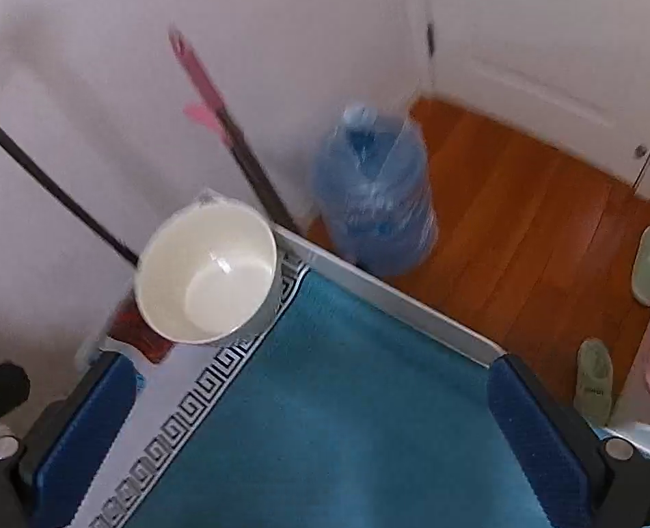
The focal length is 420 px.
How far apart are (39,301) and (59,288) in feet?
0.162

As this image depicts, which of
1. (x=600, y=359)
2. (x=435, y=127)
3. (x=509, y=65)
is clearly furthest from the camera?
(x=435, y=127)

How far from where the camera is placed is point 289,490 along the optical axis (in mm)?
264

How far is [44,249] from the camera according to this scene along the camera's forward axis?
0.627 metres

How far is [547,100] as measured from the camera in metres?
1.112

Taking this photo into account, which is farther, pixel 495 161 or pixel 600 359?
pixel 495 161

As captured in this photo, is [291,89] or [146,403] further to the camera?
[291,89]

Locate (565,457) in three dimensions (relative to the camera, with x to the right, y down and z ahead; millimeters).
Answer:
(49, 40, 69)

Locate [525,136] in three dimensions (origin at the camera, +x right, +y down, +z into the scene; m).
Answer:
(0.682, -0.419, 1.259)

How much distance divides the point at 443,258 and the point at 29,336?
3.344 feet

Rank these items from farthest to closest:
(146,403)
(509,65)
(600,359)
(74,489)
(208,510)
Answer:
(509,65)
(600,359)
(146,403)
(208,510)
(74,489)

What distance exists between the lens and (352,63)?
3.496ft

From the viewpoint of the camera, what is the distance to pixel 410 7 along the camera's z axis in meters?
1.129

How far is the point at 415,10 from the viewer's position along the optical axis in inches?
44.61

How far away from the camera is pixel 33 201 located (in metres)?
0.569

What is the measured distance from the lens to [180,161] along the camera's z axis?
78.8 cm

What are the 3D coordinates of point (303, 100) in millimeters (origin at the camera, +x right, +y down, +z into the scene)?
(-51, -406, 989)

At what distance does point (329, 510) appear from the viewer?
25.3 centimetres

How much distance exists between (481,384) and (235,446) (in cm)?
18.2

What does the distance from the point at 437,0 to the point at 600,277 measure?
0.937 meters

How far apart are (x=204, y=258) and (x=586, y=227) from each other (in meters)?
1.143

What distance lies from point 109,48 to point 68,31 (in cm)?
8.4
